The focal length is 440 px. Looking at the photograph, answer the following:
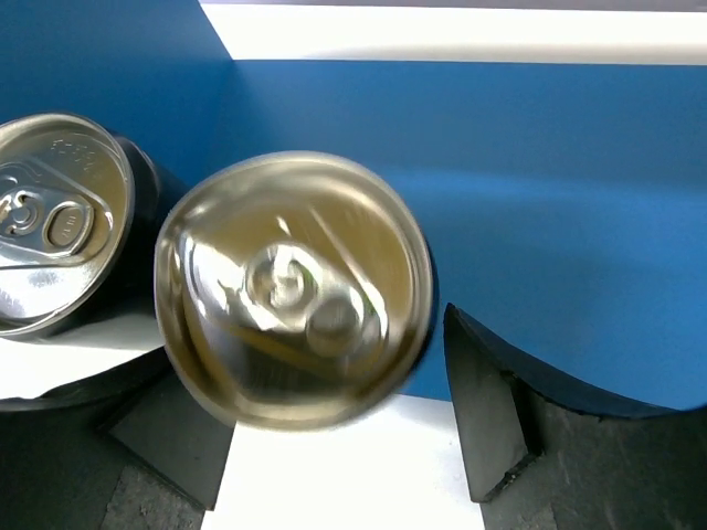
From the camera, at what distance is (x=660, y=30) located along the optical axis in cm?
25.0

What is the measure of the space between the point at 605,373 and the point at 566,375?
0.467 feet

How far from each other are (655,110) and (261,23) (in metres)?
0.25

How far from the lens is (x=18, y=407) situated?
6.0 cm

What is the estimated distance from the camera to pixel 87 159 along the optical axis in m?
0.10

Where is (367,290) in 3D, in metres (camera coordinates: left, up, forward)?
(-0.001, -0.005, 0.080)

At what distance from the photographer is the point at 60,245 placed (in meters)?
0.10

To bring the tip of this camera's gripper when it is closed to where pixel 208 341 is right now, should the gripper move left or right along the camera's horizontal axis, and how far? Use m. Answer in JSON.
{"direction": "left", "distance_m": 0.023}

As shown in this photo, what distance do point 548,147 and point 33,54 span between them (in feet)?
0.77

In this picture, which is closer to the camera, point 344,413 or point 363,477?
point 344,413

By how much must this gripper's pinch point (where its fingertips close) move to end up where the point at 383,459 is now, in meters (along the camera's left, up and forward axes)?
(-0.016, -0.080, 0.067)

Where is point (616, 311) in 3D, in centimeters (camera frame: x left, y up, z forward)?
(-12.4, -2.4, 20.9)

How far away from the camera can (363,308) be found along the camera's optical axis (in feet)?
0.26

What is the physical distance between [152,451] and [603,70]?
0.925 ft

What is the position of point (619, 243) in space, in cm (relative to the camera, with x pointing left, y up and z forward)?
(-13.0, 1.0, 21.8)

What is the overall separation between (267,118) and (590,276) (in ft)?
0.67

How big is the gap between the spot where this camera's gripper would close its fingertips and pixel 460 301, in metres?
0.09

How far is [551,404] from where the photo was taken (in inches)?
2.62

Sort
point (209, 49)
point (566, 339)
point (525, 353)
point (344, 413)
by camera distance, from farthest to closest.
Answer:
point (209, 49) > point (566, 339) > point (525, 353) > point (344, 413)

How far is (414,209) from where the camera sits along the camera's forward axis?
0.24 metres

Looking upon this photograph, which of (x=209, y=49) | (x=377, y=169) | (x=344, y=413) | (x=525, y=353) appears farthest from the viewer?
(x=209, y=49)

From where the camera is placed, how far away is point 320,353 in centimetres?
8.0

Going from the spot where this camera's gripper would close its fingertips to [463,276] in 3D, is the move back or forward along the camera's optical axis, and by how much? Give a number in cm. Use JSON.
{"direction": "forward", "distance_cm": 7.6}

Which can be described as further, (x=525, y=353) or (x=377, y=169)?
(x=377, y=169)

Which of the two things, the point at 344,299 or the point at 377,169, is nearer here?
the point at 344,299

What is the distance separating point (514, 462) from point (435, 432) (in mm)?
148

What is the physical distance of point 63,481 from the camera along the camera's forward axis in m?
0.06
